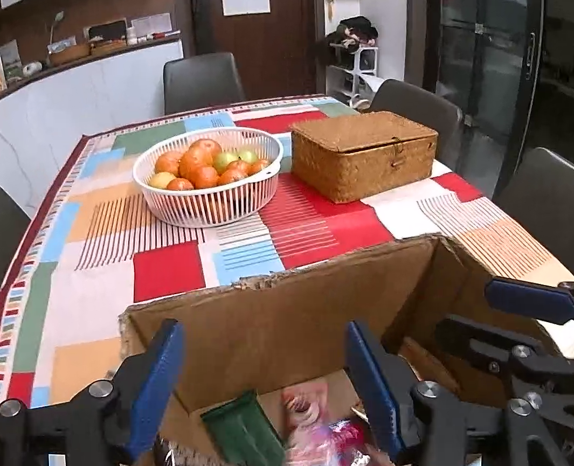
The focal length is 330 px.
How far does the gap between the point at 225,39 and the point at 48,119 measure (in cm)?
127.3

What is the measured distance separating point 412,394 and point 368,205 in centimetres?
47.1

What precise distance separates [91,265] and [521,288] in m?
0.49

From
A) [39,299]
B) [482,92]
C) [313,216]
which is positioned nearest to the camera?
[39,299]

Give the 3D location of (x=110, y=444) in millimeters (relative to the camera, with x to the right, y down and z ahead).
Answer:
(-39, 48, 55)

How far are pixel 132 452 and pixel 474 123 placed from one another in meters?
1.85

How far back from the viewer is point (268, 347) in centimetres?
23.2

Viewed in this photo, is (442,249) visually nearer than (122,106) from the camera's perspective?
Yes

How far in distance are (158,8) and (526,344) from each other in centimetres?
218.8

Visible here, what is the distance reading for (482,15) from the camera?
3.702 ft

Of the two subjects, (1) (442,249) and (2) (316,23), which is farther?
(2) (316,23)

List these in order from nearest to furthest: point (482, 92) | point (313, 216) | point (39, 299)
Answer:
point (39, 299) → point (313, 216) → point (482, 92)

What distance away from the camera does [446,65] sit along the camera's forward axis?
1515 mm

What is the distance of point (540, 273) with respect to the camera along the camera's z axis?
38.5cm

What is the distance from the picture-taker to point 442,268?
0.765ft

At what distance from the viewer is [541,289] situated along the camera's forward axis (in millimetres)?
127

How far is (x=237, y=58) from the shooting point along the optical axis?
209.1cm

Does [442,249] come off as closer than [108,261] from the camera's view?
Yes

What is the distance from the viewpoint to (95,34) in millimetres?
1461

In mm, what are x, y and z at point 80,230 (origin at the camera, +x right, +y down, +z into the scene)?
(-355, -5, 492)

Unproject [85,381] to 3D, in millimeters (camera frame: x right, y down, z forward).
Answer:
(-211, 158, 277)

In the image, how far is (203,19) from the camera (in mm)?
1844

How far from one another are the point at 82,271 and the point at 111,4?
1.90m
